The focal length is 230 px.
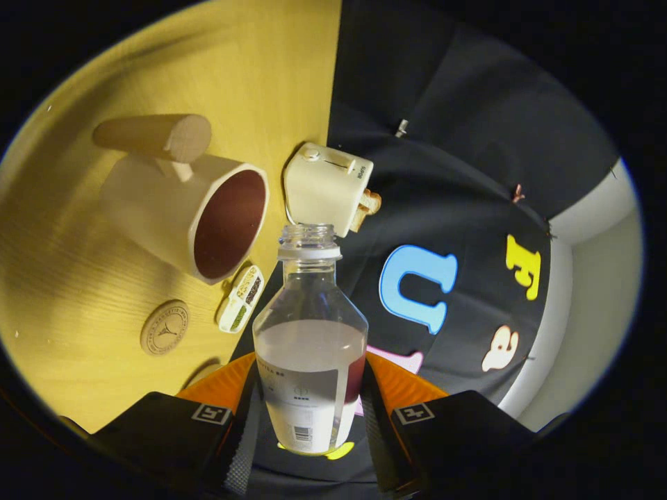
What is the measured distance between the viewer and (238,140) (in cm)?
23.3

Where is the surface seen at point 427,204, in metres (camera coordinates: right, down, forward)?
(0.393, -0.218, 0.877)

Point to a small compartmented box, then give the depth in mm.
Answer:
(241,298), 365 mm

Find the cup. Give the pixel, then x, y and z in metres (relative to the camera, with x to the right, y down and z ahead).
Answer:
(192, 212), at (-0.063, -0.020, 0.087)

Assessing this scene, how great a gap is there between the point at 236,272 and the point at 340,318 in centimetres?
31.3

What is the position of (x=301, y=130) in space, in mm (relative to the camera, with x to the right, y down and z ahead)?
(-62, -287, 410)

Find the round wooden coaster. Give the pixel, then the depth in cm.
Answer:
[165, 328], 19.4 cm

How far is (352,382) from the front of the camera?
97mm

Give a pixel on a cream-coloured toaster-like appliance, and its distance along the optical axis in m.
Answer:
(327,187), 0.389 m

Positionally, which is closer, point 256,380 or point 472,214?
point 256,380

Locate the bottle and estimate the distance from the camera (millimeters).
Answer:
(310, 347), 92 millimeters

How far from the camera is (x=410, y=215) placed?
2.774 ft

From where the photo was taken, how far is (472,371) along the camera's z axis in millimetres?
646

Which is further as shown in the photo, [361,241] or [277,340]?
[361,241]

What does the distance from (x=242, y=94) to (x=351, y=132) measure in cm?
84.5

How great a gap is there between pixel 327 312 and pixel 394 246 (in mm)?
722

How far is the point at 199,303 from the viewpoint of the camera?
0.268 m

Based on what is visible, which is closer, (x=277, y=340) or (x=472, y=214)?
(x=277, y=340)

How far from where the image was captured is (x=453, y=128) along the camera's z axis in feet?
2.405

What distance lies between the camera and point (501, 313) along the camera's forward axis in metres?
0.745

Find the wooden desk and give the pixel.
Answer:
(73, 277)

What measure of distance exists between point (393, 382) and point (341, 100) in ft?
3.461

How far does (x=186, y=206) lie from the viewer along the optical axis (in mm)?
87
